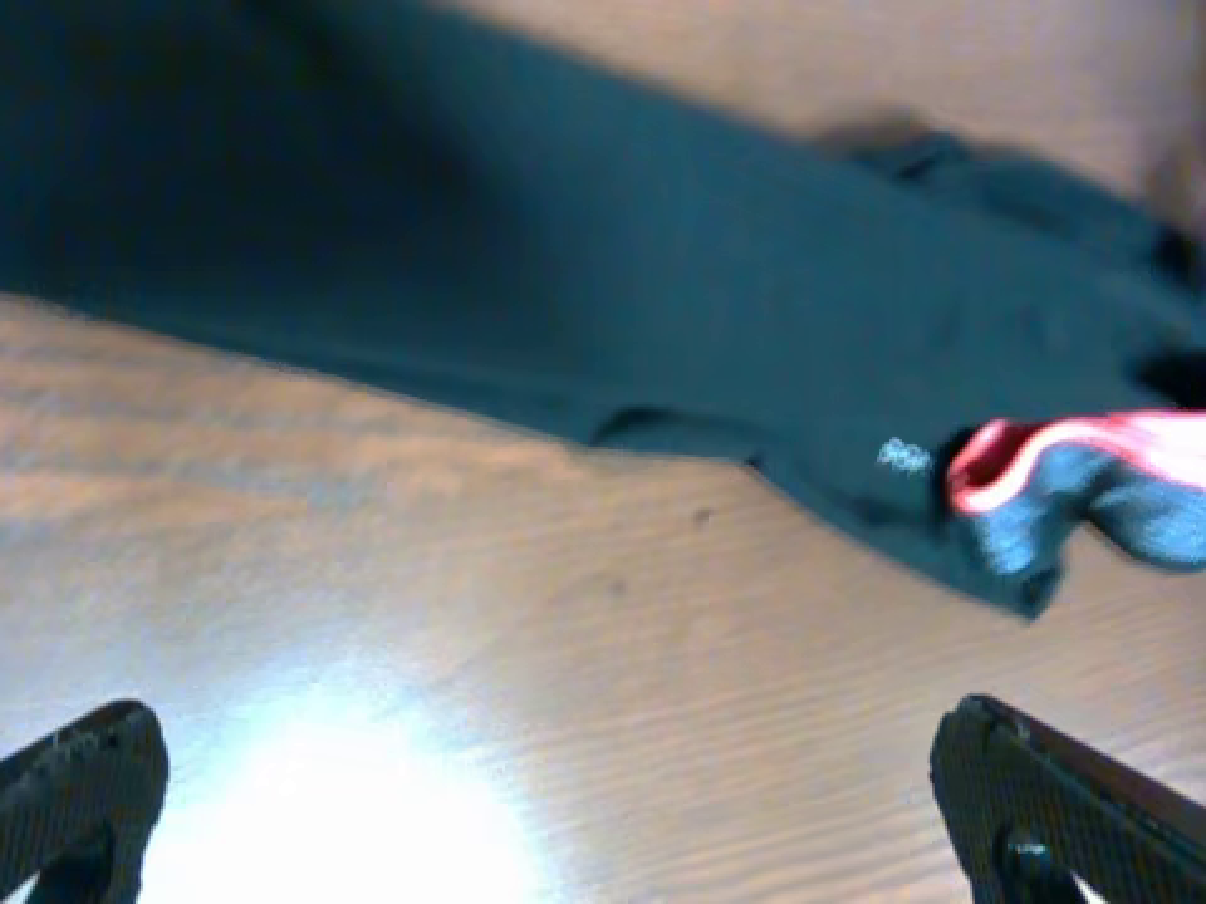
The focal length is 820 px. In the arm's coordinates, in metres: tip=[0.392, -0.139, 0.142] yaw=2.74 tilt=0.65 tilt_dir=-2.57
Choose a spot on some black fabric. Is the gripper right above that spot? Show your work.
Black fabric: pixel (342, 189)
Spot straight below the gripper: (343, 601)
Offset right in the image ≈ -0.005 m
Offset up in the image ≈ 0.120 m
Image right, in the arm's axes = (cos(yaw), sin(yaw)) = (cos(2.74), sin(2.74)) = (-0.920, 0.391)
Image up, in the arm's axes = (-sin(yaw), cos(yaw)) = (-0.391, -0.920)
Move = offset right · image right + offset up · image up = -0.005 · (-0.920, 0.391) + 0.120 · (-0.391, -0.920) = (-0.042, -0.112) m
Target = tip + move = (0.392, -0.139) + (-0.042, -0.112) = (0.350, -0.251) m
Length of the move = √((-0.042)² + (-0.112)²) = 0.120 m
Lined up (within 0.02 m)? 0.120 ≥ 0.02, so no
